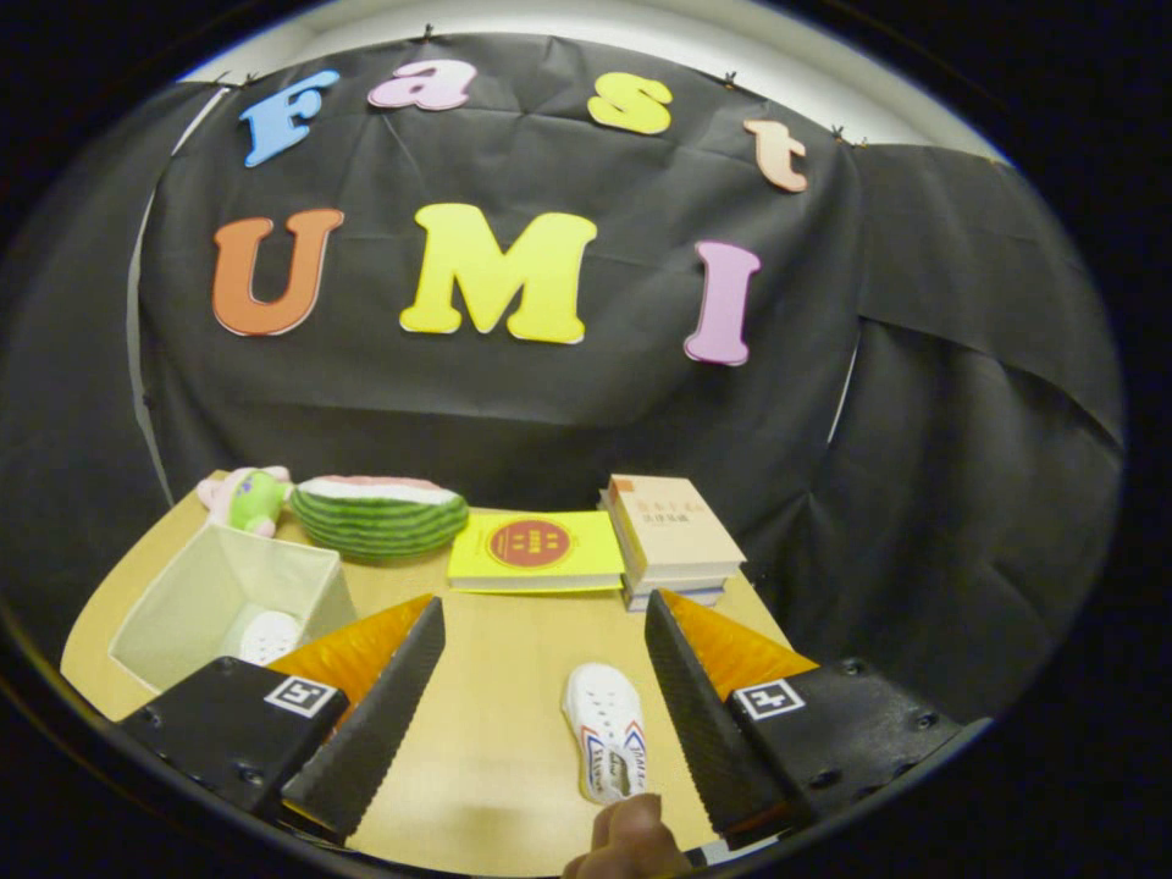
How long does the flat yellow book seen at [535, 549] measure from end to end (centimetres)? Maybe 26.7 centimetres.
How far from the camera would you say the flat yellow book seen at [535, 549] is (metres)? Estimated at 0.600 metres.
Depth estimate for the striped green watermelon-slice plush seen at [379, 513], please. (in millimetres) Roughly 526 millimetres from the viewpoint.
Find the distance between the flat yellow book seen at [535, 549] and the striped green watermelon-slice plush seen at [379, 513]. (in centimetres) approx 24.9 centimetres
